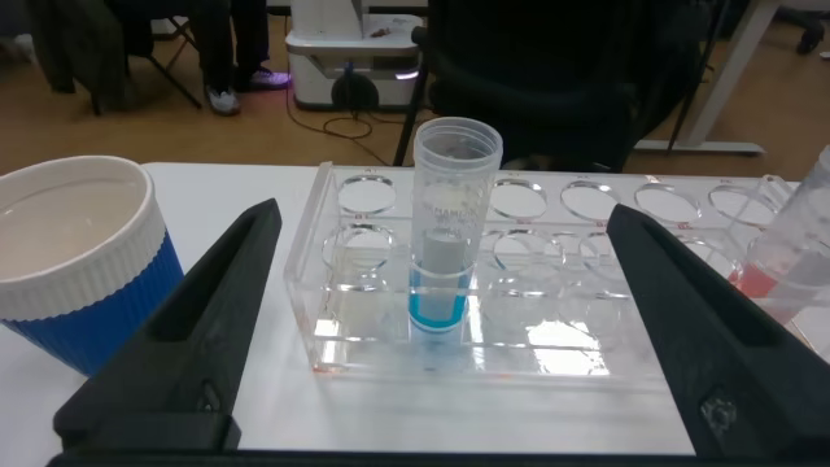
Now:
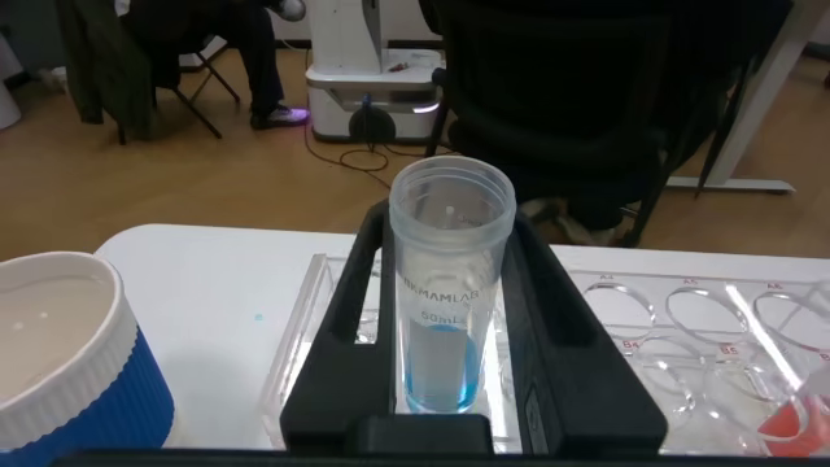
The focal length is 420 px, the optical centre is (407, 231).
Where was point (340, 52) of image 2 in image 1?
[321, 18]
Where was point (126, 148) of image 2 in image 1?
[101, 119]
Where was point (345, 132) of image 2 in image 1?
[328, 100]
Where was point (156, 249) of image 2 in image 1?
[157, 187]
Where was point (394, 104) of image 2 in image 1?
[377, 70]
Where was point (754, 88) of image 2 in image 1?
[729, 51]
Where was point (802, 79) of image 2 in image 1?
[774, 45]
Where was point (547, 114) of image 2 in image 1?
[529, 73]
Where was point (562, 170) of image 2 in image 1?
[543, 129]
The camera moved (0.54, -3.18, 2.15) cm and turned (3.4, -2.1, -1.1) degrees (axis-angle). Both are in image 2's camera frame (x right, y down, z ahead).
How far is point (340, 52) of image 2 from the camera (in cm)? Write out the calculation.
Match in image 1: (321, 18)
Lens distortion: small
Corrected for the turn = (321, 18) rotated by (-3.4, 2.1, 1.1) degrees = (343, 48)
Shift in y = 48 - 52 = -4 px, too small to triangulate
Estimated depth ~ 168.7 cm
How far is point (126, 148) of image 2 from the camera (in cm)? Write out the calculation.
Match in image 1: (101, 119)
Lens distortion: small
Corrected for the turn = (101, 119) rotated by (-3.4, 2.1, 1.1) degrees = (130, 142)
Shift in y = 142 - 148 = -6 px, too small to triangulate
Estimated depth ~ 186.8 cm
